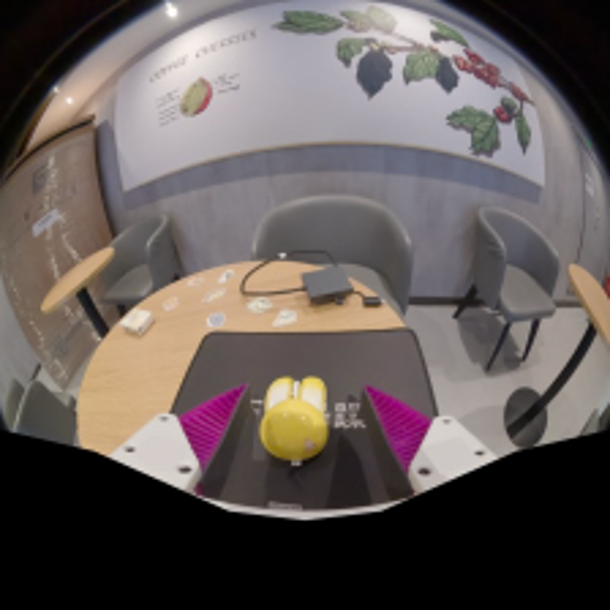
Query: For this image, determine the depth of point (480,341). Tell me briefly.
Result: Approximately 1202 mm.
Query: What depth does the camera see point (224,355) at? Answer in a sentence.
Result: Its depth is about 305 mm.
Query: Distance of point (314,227) from the lens? Tell me briefly.
Result: About 1074 mm from the camera.
Query: I want to know how far point (319,423) is from the camera. Tell me briefly.
Result: 181 mm, roughly.
